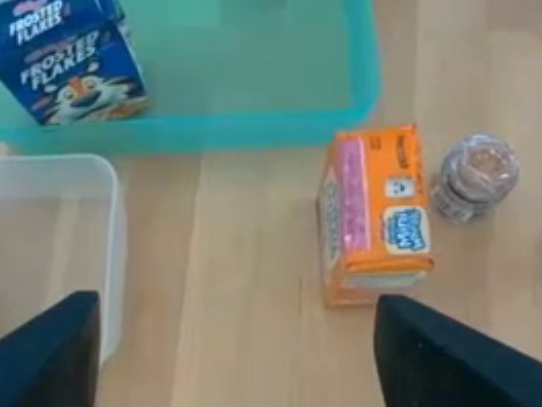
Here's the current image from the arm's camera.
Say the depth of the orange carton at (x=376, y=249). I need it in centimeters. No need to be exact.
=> 30
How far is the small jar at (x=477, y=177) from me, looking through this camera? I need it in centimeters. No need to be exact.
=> 37
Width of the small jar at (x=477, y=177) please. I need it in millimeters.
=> 39
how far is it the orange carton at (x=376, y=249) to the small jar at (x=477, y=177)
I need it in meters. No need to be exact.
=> 0.11
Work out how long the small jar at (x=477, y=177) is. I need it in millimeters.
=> 59
